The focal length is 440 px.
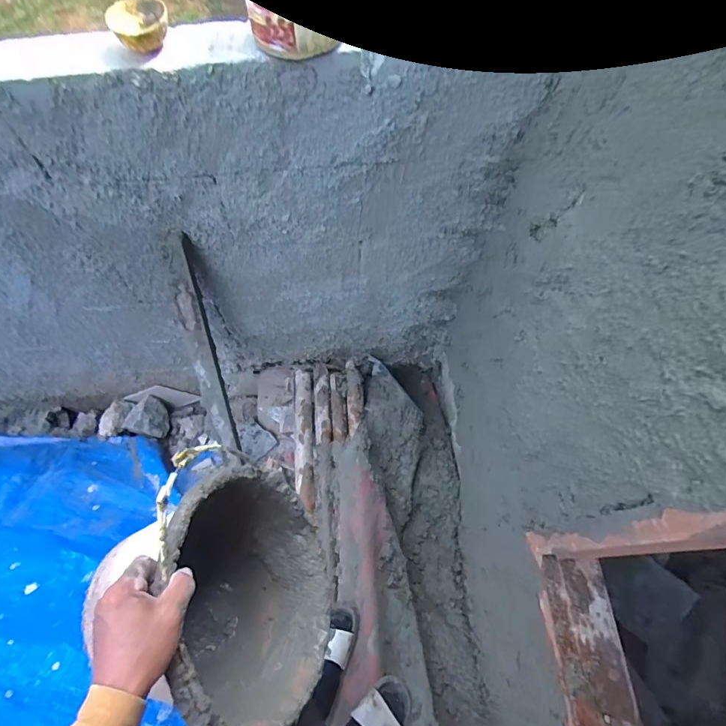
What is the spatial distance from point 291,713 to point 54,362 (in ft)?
4.555

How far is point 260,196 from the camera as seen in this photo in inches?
35.19

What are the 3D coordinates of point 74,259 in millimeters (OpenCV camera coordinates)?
(-677, -242, 991)

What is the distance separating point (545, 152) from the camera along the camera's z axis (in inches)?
30.49

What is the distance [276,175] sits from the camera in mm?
851

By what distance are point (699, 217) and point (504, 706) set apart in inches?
44.24

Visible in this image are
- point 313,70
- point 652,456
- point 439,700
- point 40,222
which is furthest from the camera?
point 439,700

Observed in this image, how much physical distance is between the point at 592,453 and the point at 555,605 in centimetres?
33.4

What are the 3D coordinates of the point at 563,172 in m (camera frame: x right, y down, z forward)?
(0.310, -0.296, 0.734)

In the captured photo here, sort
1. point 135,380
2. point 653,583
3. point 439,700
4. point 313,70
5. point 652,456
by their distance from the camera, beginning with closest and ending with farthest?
point 652,456
point 313,70
point 439,700
point 653,583
point 135,380

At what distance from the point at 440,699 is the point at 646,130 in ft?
4.252

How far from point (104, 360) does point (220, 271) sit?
65.3 centimetres

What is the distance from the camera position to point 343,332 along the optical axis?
55.18 inches

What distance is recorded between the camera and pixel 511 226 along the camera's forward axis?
934 mm

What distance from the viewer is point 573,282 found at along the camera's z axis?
0.709 m

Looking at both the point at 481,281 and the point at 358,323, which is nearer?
the point at 481,281

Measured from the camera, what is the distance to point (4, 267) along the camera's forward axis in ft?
3.294

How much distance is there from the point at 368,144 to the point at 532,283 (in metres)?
0.390

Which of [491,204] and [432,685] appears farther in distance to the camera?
[432,685]

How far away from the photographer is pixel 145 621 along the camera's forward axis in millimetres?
327

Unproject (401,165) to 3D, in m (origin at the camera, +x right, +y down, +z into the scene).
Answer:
(0.069, -0.373, 0.867)

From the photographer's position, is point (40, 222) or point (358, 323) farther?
point (358, 323)

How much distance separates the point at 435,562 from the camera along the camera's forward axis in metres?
1.351
